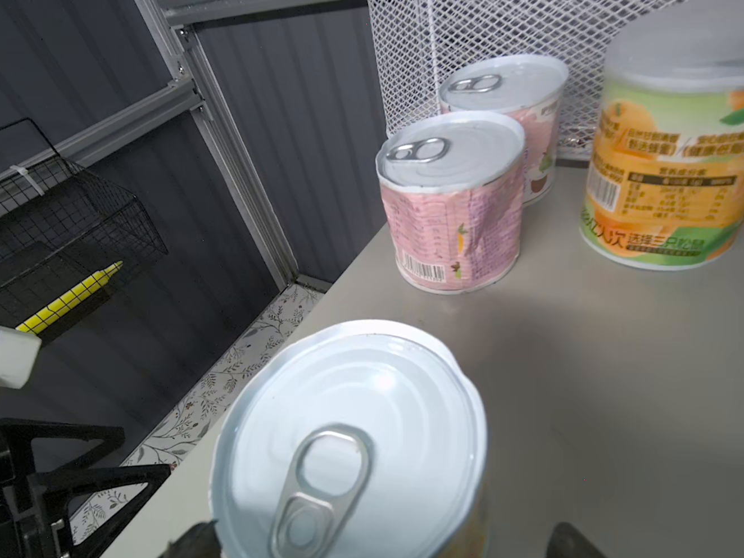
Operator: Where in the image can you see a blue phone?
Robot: I'd need a view that shows the blue phone, and this one doesn't.
